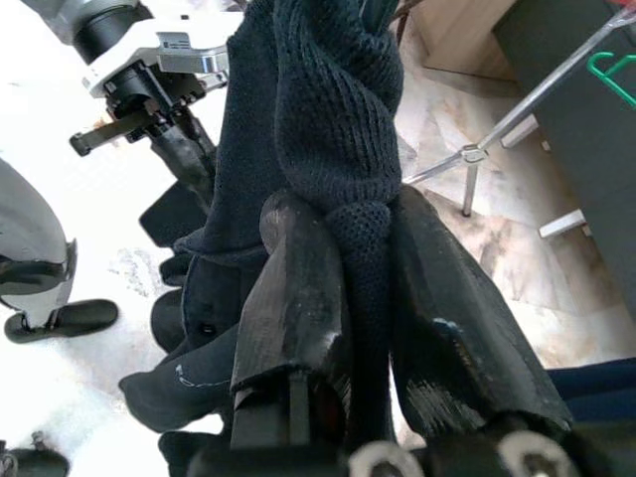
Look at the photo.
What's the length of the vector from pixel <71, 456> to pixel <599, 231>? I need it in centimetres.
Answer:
Roughly 139.8 centimeters.
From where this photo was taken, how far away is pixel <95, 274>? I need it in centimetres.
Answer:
Roughly 85.4 centimeters.
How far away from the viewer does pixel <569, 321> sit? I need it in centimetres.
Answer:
Roughly 128.3 centimeters.
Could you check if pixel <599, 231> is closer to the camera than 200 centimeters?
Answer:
Yes.
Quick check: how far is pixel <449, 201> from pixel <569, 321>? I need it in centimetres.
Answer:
Roughly 55.4 centimeters.
